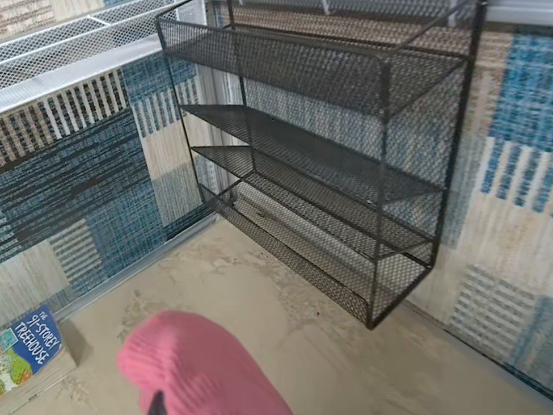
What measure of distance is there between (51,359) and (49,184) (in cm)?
25.0

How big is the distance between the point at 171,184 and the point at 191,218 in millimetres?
102

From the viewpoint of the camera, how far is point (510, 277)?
49.8 centimetres

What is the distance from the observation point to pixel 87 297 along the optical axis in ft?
2.20

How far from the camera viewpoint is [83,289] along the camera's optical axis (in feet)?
2.21

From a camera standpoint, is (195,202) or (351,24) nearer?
(351,24)

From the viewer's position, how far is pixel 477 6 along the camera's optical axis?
0.34 metres

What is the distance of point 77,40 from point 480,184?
1.625 ft

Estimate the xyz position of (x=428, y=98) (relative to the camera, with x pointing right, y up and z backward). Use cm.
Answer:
(15.1, 10.8, -45.4)

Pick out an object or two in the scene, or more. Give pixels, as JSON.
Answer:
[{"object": "cloth", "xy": [207, 370]}]

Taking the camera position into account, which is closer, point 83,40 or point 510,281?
point 83,40

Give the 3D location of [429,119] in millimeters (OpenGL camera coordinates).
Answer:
(157, 90, -468)

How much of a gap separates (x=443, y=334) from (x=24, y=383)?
0.56m

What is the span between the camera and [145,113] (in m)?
0.63

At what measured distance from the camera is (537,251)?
46.6 centimetres

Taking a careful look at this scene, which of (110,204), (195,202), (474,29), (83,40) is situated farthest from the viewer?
(195,202)

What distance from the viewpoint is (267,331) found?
22.19 inches

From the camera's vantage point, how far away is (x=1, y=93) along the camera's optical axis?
1.286 ft
